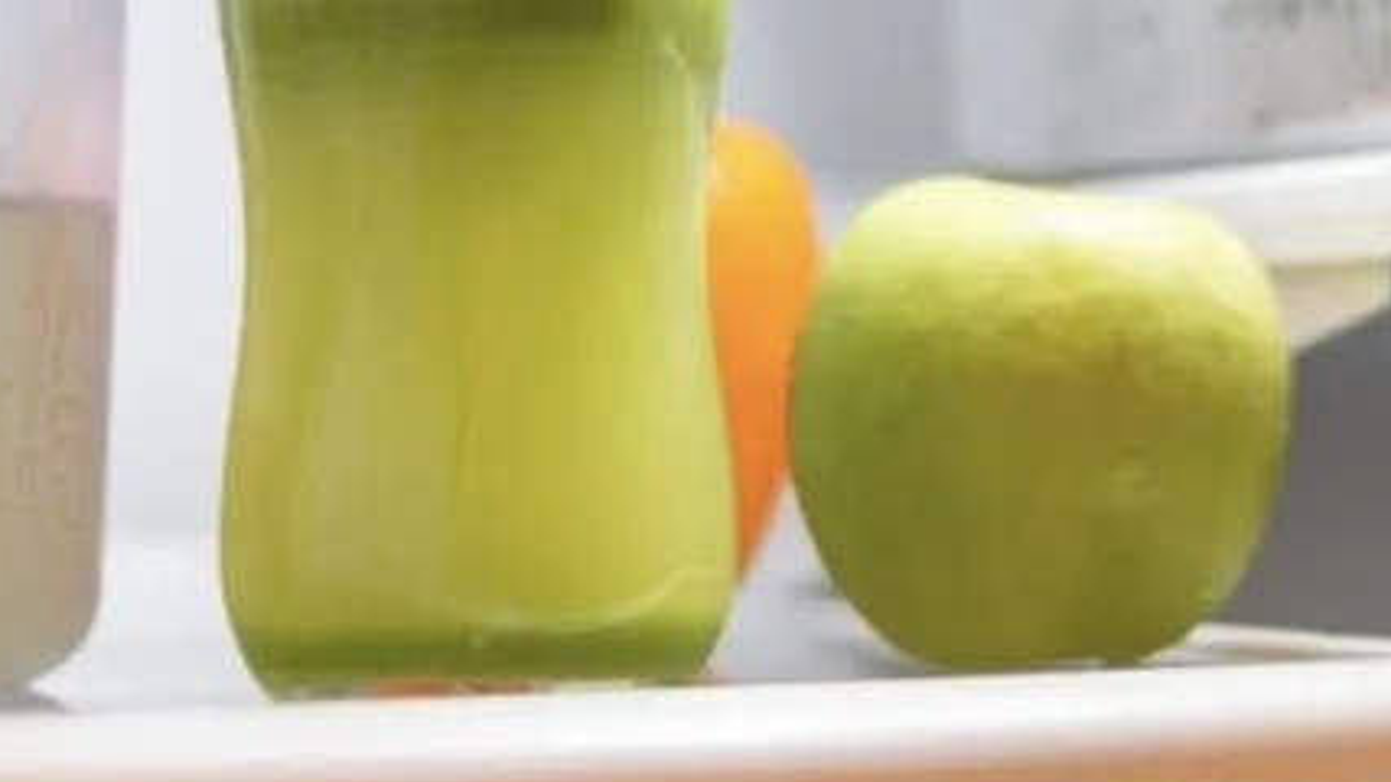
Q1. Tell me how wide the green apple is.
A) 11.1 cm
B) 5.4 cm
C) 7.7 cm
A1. C

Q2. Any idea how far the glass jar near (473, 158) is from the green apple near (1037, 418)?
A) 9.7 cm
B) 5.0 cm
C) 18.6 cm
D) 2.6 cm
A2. A

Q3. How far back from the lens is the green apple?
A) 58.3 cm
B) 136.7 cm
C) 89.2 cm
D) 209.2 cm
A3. C

